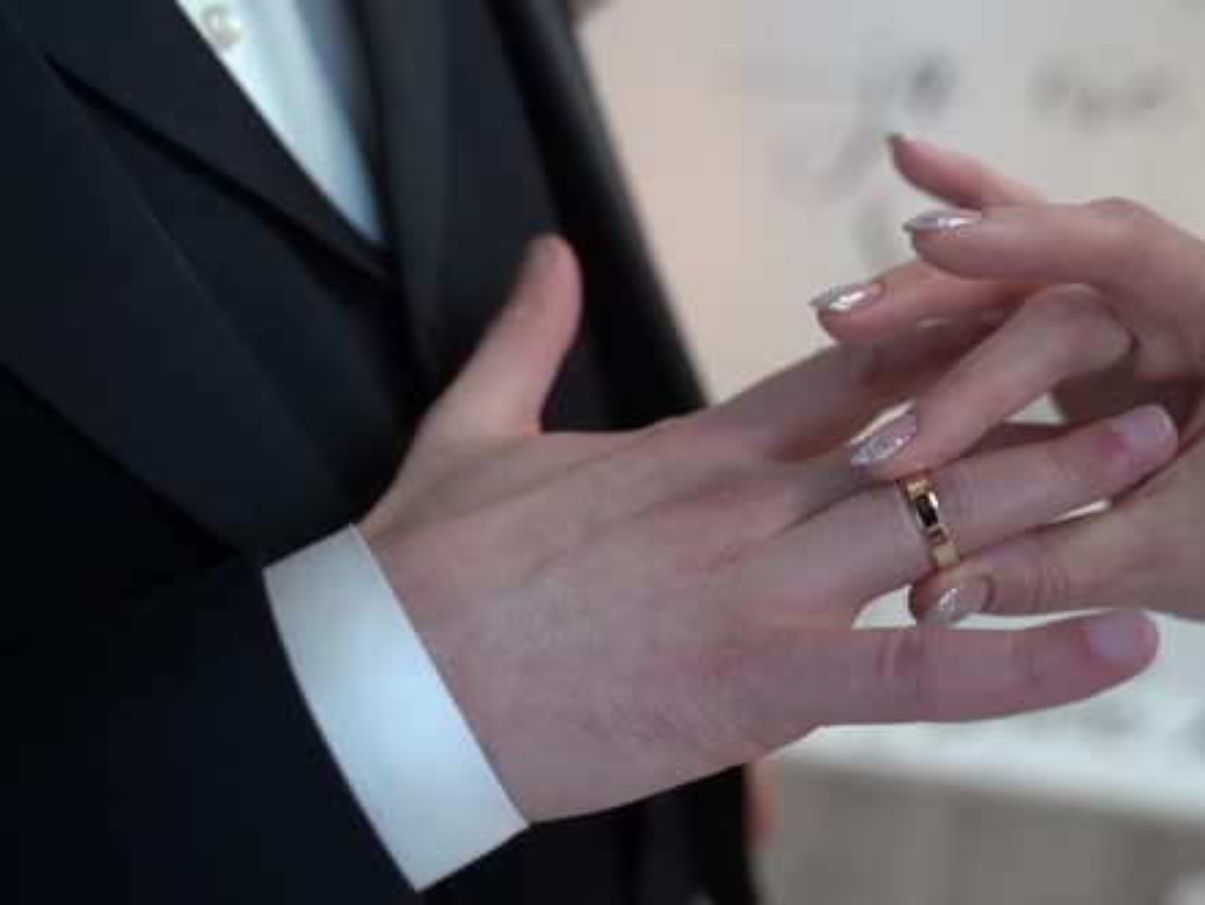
I want to know how far the gold wedding ring seen at <931, 519> is from the camera. In m, please. Tell me briefly. Answer: Approximately 0.363 m.
I want to know how far the white shirt cuff is from the camera. In m, please. Tell me briefly. Answer: Approximately 0.338 m.
I want to know how far point <729, 432> is from the camera. In m, please. Tell me briefly. Answer: Approximately 0.390 m.
I want to know how far point <44, 759> is from the camera. In m, please. Tell me briefly. Answer: Approximately 0.329 m.
I want to know how far point <467, 88> is from the camera. In m, please. Tell me briefly. Answer: Approximately 0.445 m.
